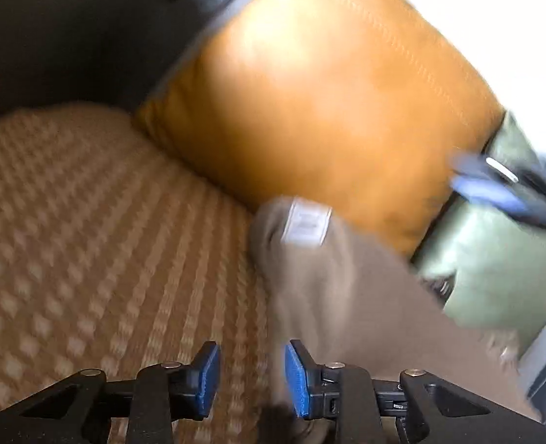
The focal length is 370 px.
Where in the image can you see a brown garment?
(340,292)

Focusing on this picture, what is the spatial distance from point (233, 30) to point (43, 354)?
388mm

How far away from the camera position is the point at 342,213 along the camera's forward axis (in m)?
0.435

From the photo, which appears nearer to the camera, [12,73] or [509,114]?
[12,73]

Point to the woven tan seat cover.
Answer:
[21, 234]

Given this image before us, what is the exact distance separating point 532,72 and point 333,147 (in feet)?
1.904

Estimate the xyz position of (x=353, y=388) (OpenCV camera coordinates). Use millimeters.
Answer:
(21, 41, 83)

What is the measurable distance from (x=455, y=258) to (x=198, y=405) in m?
0.529

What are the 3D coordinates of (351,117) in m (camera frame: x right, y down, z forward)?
(0.091, -0.122, 0.403)

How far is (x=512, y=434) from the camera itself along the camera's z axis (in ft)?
0.180

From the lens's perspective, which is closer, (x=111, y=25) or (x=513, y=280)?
(x=111, y=25)

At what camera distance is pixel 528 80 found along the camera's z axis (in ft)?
1.957

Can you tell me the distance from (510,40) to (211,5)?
23.44 inches

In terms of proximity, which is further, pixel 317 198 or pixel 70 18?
pixel 317 198

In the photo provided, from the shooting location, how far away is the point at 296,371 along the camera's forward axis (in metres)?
0.107

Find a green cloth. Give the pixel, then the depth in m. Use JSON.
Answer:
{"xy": [496, 268], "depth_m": 0.514}

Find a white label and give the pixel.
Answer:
[308, 224]

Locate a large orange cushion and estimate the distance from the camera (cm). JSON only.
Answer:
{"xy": [330, 96], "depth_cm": 39.6}

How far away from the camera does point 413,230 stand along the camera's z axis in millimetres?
462

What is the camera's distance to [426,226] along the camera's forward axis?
1.558ft

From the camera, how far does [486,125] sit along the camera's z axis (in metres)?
0.446

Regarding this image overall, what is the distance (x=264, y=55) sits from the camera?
1.252 feet
